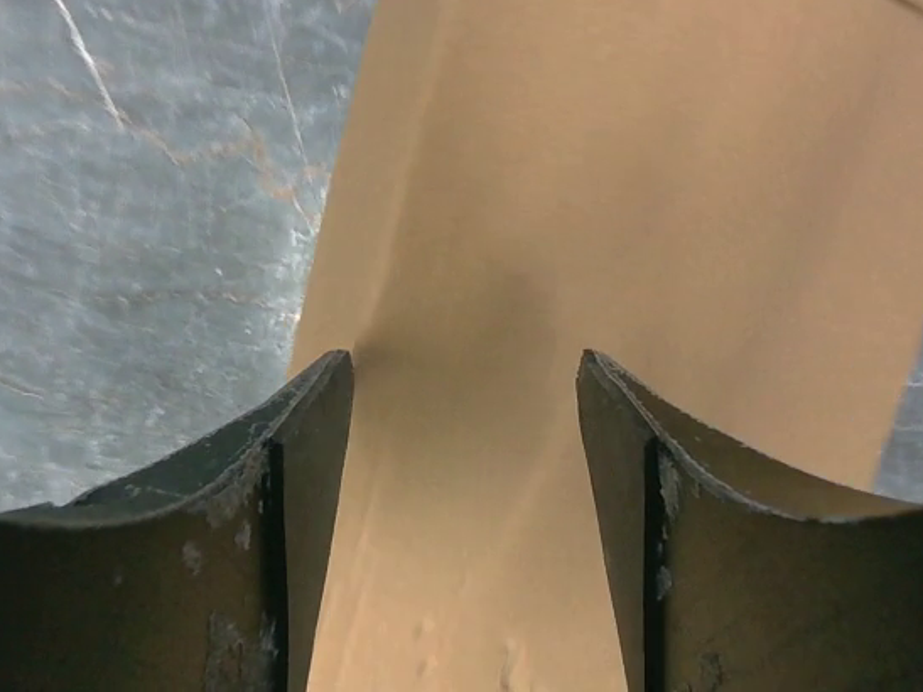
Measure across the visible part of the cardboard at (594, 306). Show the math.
Real span ≈ 24.9 cm
Edges: (319, 237), (901, 384)
Apparent span = sqrt((901 - 319)^2 + (384 - 237)^2) = 600 px
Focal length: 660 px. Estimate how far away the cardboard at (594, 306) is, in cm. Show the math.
Distance from the camera = focal length * real span / apparent span = 660 * 24.9 / 600 = 27.4 cm
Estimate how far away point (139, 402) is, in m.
0.30
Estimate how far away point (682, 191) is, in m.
0.25
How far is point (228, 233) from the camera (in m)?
0.29
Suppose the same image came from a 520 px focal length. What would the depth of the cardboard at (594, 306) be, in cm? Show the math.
Distance from the camera = focal length * real span / apparent span = 520 * 24.9 / 600 = 21.6 cm
